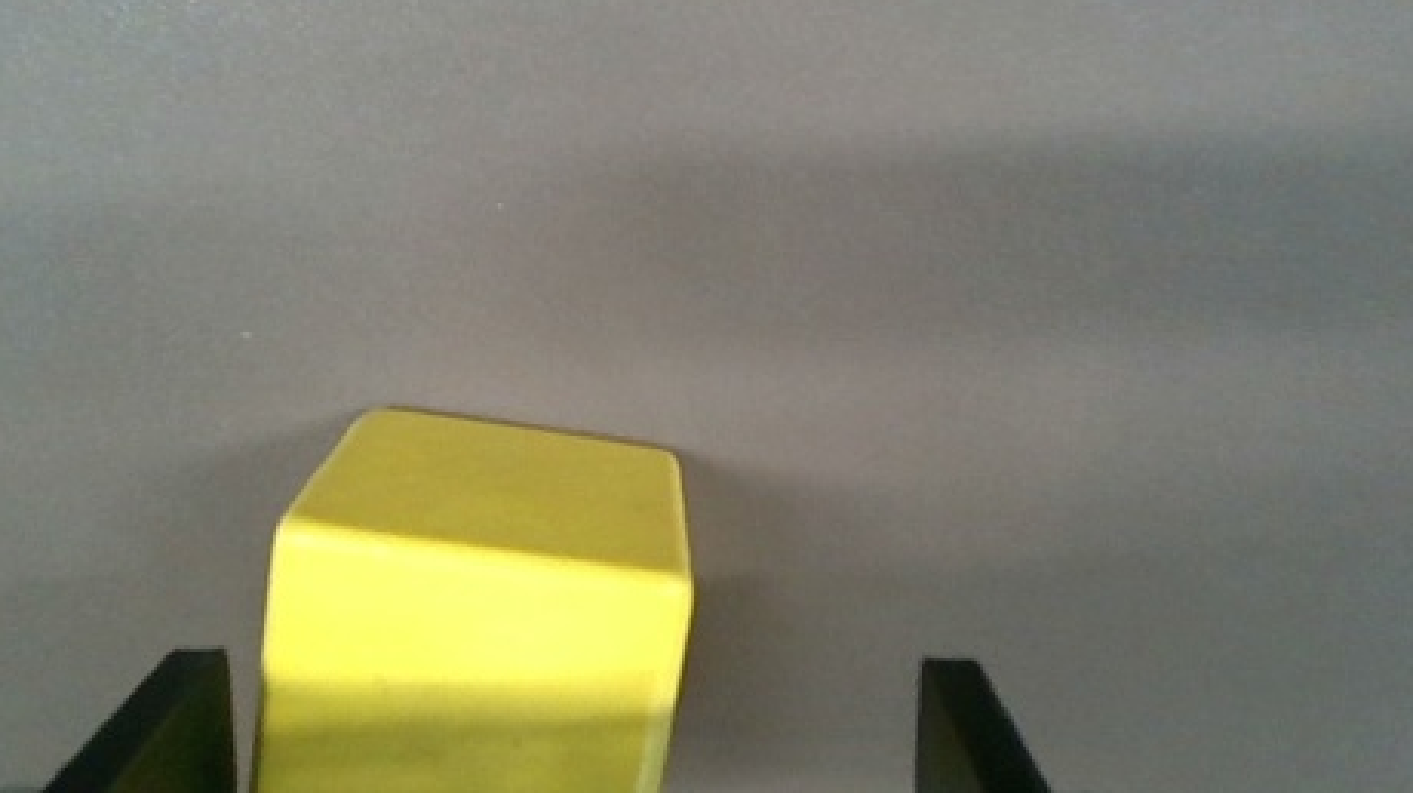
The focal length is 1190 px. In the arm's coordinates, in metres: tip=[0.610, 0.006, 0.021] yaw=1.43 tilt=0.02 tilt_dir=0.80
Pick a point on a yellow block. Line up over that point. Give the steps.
Yellow block: at (480, 696)
Going straight down, the gripper lands at: (586, 689)
Offset right in the picture ≈ -0.011 m
Offset up in the picture ≈ 0.009 m
Picture right, in the arm's axes = (cos(yaw), sin(yaw)) = (cos(1.43), sin(1.43)) = (0.140, 0.990)
Picture up, in the arm's axes = (-sin(yaw), cos(yaw)) = (-0.990, 0.140)
Move = offset right * picture right + offset up * picture up = -0.011 * (0.140, 0.990) + 0.009 * (-0.990, 0.140) = (-0.010, -0.010) m
New position = tip + move = (0.610, 0.006) + (-0.010, -0.010) = (0.600, -0.004) m
Distance to move = sqrt((-0.010)^2 + (-0.010)^2) = 0.014 m
Already lined up (within 0.02 m)? 0.014 < 0.02, so yes
